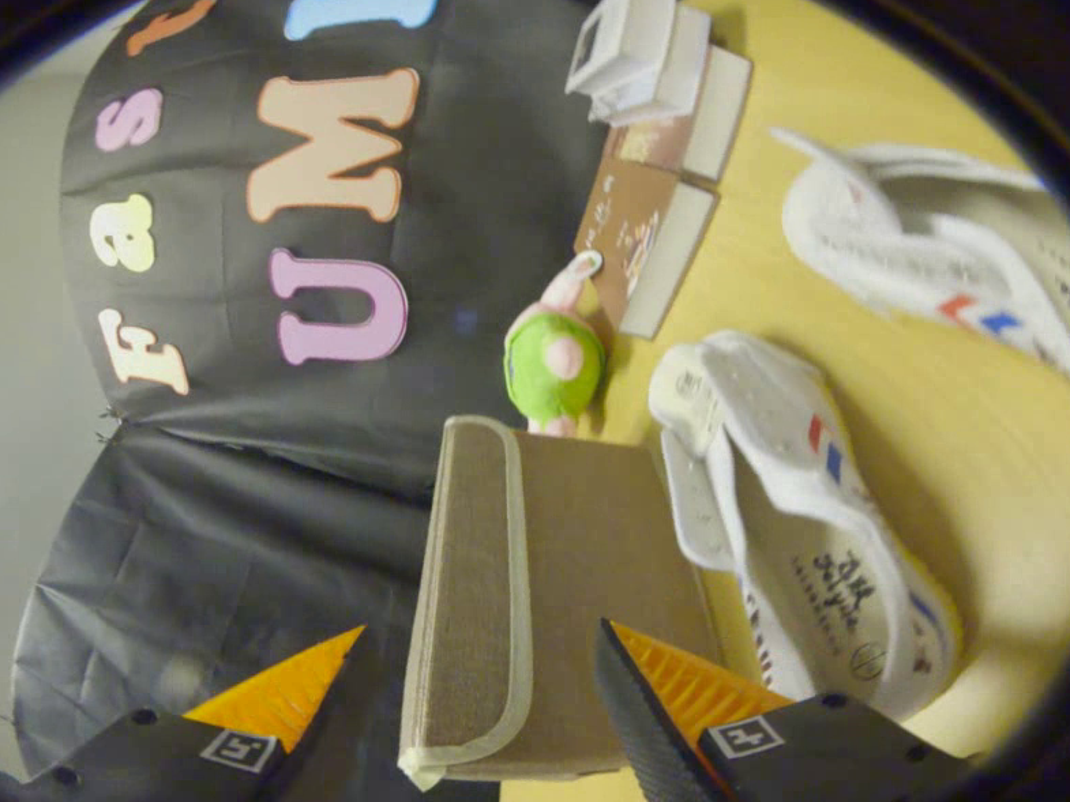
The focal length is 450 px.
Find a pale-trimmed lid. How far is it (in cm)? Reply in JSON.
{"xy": [470, 592], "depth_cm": 20.5}
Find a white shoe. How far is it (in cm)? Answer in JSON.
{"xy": [804, 524], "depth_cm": 14.5}
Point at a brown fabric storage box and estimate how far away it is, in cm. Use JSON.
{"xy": [600, 552], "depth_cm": 24.7}
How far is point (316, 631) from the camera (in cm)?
91.9
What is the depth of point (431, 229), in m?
0.762
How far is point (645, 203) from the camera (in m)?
0.322
